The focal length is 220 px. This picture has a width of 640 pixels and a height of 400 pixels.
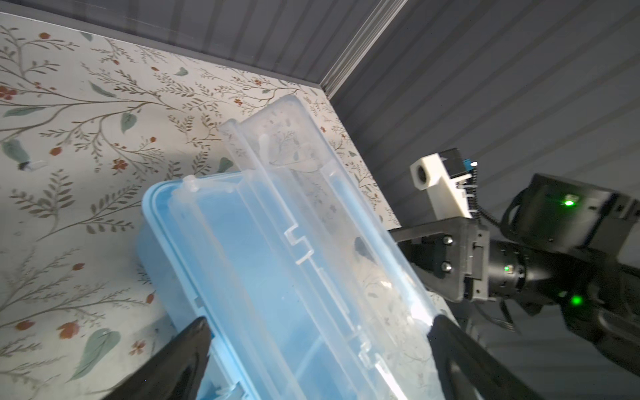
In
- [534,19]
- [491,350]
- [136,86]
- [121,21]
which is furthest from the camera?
[491,350]

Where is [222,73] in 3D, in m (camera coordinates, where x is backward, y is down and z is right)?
(-0.419, -0.221, -0.183)

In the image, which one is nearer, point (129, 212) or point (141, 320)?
point (141, 320)

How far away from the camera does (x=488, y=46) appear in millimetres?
456

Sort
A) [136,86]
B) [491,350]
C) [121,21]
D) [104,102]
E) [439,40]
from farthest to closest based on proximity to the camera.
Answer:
[491,350]
[439,40]
[121,21]
[136,86]
[104,102]

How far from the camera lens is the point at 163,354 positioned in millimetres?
72

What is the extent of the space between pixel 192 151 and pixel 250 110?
154mm

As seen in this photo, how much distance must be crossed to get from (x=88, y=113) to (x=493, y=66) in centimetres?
66.6

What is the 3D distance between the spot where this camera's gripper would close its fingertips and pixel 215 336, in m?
0.094

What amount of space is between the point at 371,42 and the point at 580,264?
0.610m

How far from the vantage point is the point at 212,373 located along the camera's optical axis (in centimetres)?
15.4

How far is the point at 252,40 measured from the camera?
0.471 meters

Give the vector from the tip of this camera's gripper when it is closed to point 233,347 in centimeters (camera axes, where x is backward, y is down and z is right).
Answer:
(-5.3, 3.9, -5.6)

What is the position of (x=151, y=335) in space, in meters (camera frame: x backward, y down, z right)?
(-0.203, 0.114, -0.153)

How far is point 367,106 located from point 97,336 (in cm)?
66.4

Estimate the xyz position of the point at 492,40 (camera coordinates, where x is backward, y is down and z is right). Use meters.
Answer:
(-0.451, -0.300, 0.345)

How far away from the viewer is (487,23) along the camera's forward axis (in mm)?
451

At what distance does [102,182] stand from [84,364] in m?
0.154

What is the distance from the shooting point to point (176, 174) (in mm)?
283

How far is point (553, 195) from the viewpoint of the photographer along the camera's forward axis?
0.198 metres

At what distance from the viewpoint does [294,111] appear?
0.499 ft

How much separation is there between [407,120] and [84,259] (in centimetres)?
62.8

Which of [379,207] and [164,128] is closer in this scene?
[164,128]

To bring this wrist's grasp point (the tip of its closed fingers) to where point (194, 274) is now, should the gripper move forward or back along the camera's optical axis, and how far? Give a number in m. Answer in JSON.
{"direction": "forward", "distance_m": 0.060}

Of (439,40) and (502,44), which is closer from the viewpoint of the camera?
(502,44)

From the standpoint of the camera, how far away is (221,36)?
1.416 ft

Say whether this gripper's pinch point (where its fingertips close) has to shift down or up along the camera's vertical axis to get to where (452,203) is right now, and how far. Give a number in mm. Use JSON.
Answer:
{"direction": "up", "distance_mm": 47}
